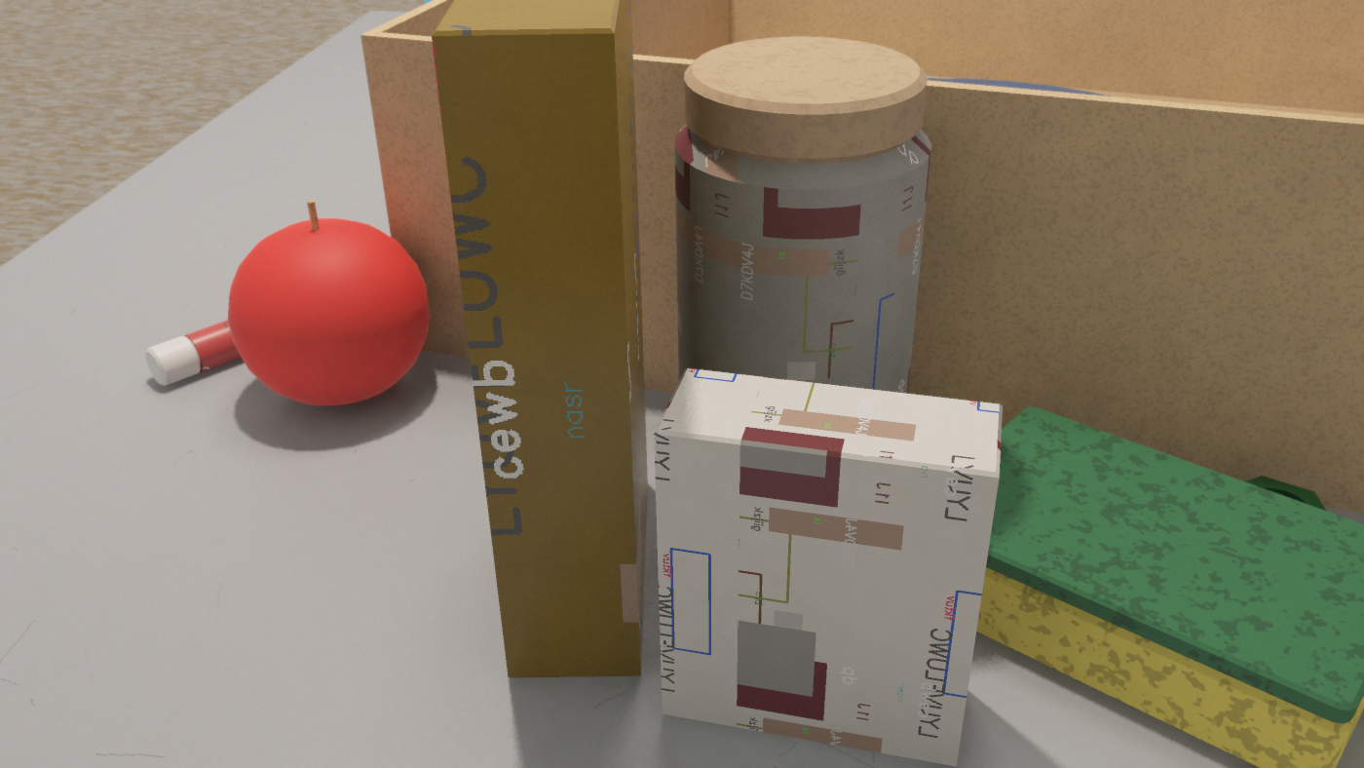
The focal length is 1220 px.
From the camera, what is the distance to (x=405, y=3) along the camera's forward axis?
4.414 metres

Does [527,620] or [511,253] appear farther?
[527,620]

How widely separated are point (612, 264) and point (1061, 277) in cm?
17.1

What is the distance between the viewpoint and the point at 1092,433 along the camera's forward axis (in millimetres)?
359

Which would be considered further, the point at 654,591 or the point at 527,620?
the point at 654,591

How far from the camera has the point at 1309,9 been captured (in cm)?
66.0

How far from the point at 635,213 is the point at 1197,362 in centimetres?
17.7

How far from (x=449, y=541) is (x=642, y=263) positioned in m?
0.115

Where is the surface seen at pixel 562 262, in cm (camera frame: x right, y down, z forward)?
(-2.5, -2.5, 25.5)

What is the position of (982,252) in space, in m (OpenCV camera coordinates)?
(0.092, -0.040, 0.371)

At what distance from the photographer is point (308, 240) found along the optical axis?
1.330ft

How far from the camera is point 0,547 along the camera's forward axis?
367mm

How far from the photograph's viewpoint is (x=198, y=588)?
1.146 feet

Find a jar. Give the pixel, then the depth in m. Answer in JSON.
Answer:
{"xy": [801, 211], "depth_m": 0.300}

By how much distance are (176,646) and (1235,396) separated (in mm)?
313

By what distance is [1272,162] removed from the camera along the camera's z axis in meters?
0.331

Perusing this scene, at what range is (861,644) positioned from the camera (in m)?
0.277

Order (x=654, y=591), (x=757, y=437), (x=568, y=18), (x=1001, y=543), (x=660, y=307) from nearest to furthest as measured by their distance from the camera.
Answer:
(x=568, y=18) < (x=757, y=437) < (x=1001, y=543) < (x=654, y=591) < (x=660, y=307)
